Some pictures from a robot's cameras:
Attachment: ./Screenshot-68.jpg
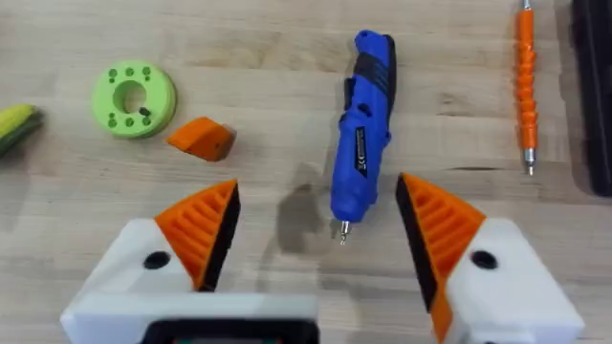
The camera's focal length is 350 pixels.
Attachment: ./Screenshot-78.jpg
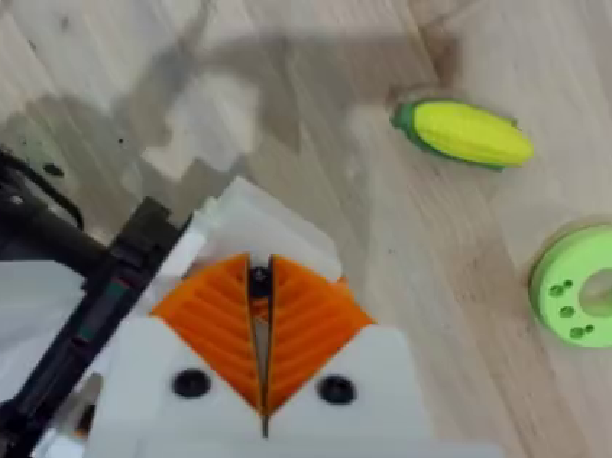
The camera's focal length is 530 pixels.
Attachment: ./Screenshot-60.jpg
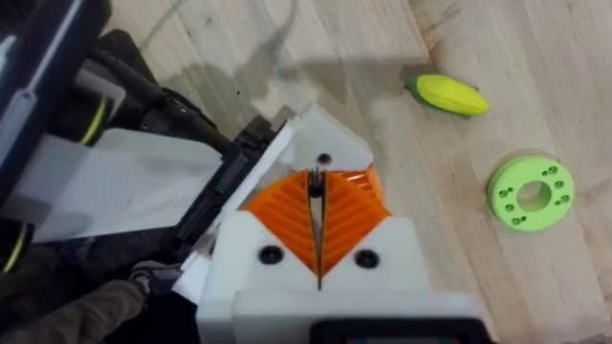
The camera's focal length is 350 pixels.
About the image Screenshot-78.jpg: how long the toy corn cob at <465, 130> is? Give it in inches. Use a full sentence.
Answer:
The object referred to as the toy corn cob at <465, 130> is roughly 3.7 inches long.
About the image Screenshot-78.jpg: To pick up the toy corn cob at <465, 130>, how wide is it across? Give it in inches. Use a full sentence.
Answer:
The toy corn cob at <465, 130> is roughly 1.4 inches across.
